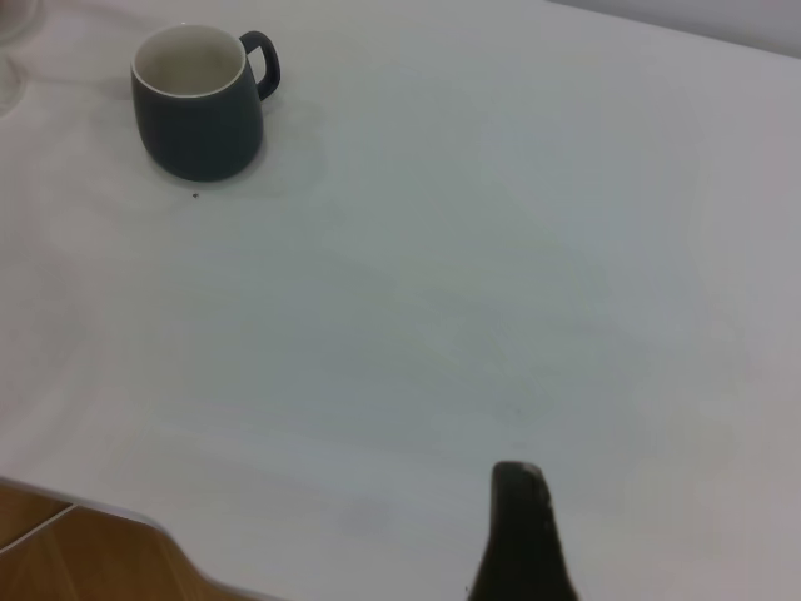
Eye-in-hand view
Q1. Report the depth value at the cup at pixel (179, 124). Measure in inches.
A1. Its depth is about 21.5 in.

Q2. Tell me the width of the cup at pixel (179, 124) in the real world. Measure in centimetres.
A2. 9.3 cm, roughly.

